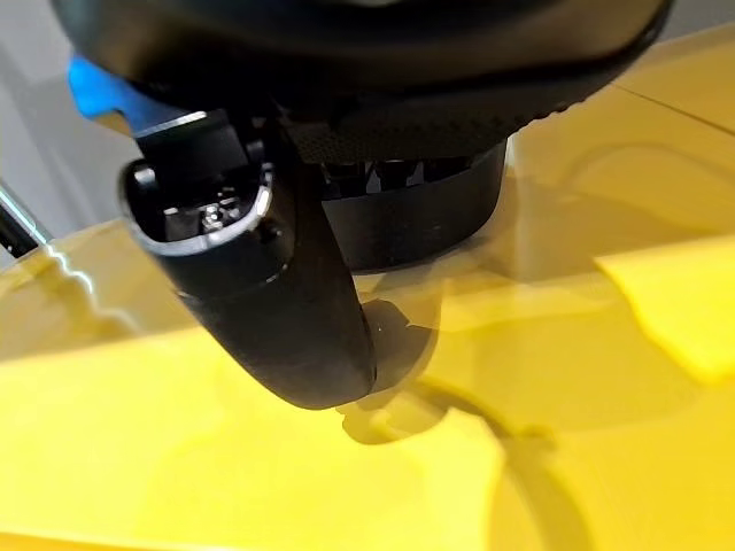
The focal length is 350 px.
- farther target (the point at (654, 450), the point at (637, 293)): point at (637, 293)
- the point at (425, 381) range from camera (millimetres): 111
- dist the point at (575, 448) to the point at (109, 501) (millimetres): 150
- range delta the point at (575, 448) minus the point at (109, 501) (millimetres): -28
